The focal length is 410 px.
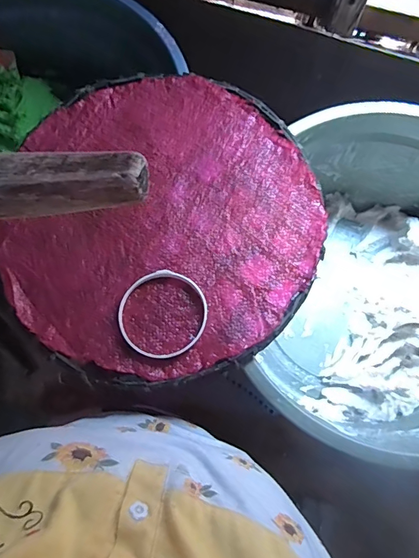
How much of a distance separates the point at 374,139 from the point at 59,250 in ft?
1.37

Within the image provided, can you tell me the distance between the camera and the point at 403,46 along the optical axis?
2.380 ft

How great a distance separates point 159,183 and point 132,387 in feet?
0.73

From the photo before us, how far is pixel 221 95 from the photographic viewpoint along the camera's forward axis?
490 millimetres

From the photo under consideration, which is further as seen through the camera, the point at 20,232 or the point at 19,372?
the point at 19,372

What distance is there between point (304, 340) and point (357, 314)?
8.7 cm

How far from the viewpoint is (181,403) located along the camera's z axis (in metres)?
0.57

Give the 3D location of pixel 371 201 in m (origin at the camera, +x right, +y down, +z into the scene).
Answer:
(0.255, -0.122, 0.665)

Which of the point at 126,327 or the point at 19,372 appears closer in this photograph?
the point at 126,327

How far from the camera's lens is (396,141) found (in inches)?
21.60

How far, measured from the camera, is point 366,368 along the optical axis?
0.59 meters

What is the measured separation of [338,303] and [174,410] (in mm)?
287

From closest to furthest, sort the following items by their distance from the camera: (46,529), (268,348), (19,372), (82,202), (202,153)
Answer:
(82,202)
(46,529)
(202,153)
(19,372)
(268,348)

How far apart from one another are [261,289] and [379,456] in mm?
196

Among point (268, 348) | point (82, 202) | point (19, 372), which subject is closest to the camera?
point (82, 202)

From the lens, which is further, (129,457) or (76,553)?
(129,457)

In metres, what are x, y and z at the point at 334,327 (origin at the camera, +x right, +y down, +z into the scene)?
(0.183, 0.072, 0.609)

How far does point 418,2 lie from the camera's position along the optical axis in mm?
598

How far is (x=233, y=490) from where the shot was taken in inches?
11.09

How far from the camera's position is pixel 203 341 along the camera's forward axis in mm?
413

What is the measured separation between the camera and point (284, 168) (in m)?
0.47

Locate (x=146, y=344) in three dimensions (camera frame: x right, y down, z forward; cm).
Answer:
(-6.4, 6.6, 41.1)

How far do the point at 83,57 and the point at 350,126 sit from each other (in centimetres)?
40.6
